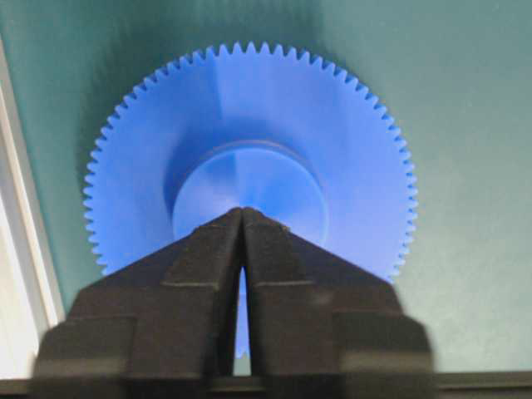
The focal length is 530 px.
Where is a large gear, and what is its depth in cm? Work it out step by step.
Position in the image: (249, 157)
Edge pixels: (92, 156), (410, 164)
Size in pixels = √((410 − 92)² + (164 − 156)²) = 318 px
Real size ≈ 11.8 cm
Distance = focal length × real size / size in pixels = 530 × 11.8 / 318 = 19.7 cm
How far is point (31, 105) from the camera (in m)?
0.200
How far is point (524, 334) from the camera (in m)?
0.233
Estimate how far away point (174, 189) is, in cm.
19.6
